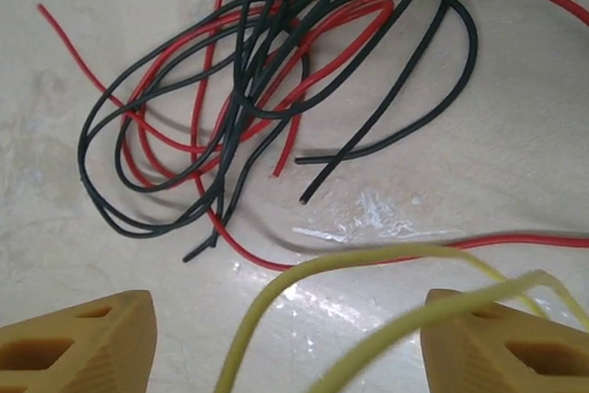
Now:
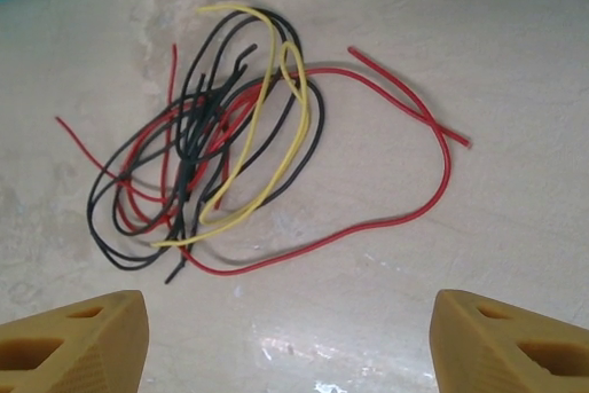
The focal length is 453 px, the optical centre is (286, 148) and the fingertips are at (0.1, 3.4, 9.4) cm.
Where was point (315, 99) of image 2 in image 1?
[466, 30]
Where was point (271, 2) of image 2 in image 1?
out of view
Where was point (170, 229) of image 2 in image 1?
[201, 194]
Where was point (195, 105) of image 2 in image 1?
[267, 13]
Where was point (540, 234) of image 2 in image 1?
out of view
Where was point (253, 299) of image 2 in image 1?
[313, 307]
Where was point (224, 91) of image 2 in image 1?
out of view
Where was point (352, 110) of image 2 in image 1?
[534, 58]
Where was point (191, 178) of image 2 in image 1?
[244, 125]
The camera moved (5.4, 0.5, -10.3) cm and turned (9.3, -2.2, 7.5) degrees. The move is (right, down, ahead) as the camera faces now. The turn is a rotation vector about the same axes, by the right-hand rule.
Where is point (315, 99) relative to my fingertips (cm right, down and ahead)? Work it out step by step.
Same point in image 1: (466, 30)
Lens distortion: small
With the camera's turn undone = (466, 30) rotated by (-9.3, 2.2, -7.5) degrees = (468, 82)
Disparity in x = 468 - 315 = 153 px
Pixels from centre = 468 - 286 = 182 px
Depth = (focal length * move right - pixels from centre * move ahead) / disparity = (453 * 5.4 - 182 * (-10.3)) / 153 = (2446.2 - (-1874.6)) / 153 = 4320.8 / 153 = 28.2 cm
Right of the camera = (x - centre x) * depth / focal length = (315 - 286) * 28.2 / 453 = 1.8 cm
Down from the camera = (y - centre y) * depth / focal length = (99 - 148) * 28.2 / 453 = -3.1 cm
Offset = (right, down, depth) - fingertips = (1.8, -3.1, 28.2) - (0.1, 3.4, 9.4) = (1.7, -6.5, 18.8) cm
Would closing now pinch that exact spot? no
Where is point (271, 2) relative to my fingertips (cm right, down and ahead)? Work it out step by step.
Same point in image 1: out of view, so can't triangulate
Estimated depth ≈ 29.7 cm
Right of the camera = (x - centre x) * depth / focal length = (271 - 286) * 29.7 / 453 = -1.0 cm
Down from the camera = (y - centre y) * depth / focal length = (2 - 148) * 29.7 / 453 = -9.6 cm
Offset = (right, down, depth) - fingertips = (-1.0, -9.6, 29.7) - (0.1, 3.4, 9.4) = (-1.1, -13.0, 20.3) cm
Would closing now pinch that exact spot? no
